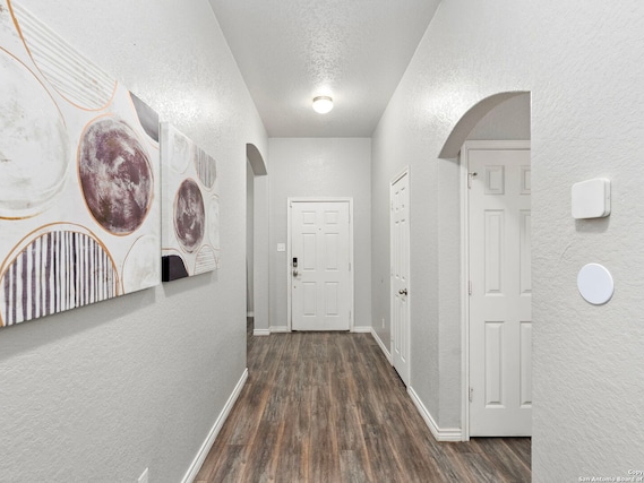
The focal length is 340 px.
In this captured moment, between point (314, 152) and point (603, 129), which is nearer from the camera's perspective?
point (603, 129)

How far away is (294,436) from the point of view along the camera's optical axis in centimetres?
227

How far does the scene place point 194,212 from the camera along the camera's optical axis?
1.75 meters

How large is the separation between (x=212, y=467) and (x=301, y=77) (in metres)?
3.03

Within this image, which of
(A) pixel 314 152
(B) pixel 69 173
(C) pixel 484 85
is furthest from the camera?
(A) pixel 314 152

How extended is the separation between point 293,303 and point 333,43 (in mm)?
3303

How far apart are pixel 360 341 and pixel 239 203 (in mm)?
2546

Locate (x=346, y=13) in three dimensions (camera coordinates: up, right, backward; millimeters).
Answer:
(1483, 159, -2241)

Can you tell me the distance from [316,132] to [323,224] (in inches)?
48.9

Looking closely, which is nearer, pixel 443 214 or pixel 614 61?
pixel 614 61

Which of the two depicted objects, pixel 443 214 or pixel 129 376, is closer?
pixel 129 376

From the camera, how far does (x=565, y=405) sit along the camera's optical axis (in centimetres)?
113

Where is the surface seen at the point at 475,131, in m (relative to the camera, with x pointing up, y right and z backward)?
(0.69, 0.96, -2.19)

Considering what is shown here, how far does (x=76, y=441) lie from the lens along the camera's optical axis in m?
0.95

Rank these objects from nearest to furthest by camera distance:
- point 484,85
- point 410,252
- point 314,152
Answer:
point 484,85 < point 410,252 < point 314,152

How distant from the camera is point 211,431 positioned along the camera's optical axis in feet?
6.95

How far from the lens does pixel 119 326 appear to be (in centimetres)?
115

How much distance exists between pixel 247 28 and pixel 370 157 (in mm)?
2755

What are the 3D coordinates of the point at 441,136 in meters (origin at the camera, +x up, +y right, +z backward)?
(0.65, 0.74, -2.16)

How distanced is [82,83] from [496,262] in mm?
2275

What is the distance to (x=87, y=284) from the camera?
0.95 metres

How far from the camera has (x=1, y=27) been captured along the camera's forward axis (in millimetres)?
699

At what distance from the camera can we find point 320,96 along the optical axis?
3463mm
